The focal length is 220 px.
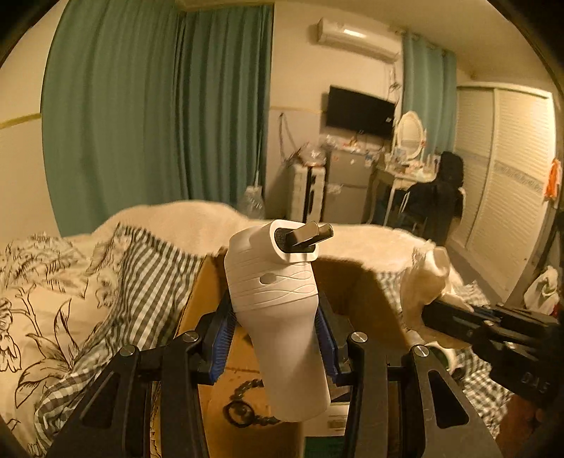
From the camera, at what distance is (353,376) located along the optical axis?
63mm

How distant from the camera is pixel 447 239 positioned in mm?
1310

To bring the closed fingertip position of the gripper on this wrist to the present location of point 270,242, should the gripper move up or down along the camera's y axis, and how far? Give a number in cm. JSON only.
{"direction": "up", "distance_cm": 3.4}

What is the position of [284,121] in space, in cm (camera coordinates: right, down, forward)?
(10.4, -114.9, 185.0)

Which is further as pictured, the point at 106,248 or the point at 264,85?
the point at 264,85

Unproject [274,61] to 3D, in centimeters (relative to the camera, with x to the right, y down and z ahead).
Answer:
(0.6, -172.5, 154.9)

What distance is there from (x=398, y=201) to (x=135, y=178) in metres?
2.136

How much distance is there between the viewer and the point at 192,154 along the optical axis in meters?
1.989

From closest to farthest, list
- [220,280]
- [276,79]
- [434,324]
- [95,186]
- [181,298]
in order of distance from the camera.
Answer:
[434,324] → [220,280] → [181,298] → [95,186] → [276,79]

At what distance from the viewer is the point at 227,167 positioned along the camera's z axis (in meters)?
2.101

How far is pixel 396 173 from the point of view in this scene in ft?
5.620

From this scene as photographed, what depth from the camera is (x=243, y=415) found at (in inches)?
8.38

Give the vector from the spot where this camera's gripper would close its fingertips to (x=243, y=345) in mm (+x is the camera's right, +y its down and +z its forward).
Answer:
(-48, 131, 186)

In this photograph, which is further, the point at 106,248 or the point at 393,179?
the point at 393,179

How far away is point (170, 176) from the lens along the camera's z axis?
6.319 ft

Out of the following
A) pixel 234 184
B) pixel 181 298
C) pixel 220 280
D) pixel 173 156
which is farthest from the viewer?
pixel 234 184

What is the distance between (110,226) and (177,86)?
6.222 feet

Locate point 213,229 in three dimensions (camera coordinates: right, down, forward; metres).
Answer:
(-0.157, -0.030, 0.553)

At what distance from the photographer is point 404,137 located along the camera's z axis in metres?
1.785

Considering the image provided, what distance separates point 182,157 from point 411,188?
2179mm

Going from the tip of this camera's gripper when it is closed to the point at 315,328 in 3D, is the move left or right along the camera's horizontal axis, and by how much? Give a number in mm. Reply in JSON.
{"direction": "right", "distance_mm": 20}

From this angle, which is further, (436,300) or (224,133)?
(224,133)

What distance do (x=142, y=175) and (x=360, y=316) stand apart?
1641mm

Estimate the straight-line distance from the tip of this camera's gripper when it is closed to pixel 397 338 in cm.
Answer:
16.1

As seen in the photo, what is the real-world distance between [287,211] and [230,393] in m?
1.872

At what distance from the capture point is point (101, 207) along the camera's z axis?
890 millimetres

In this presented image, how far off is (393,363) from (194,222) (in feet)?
1.810
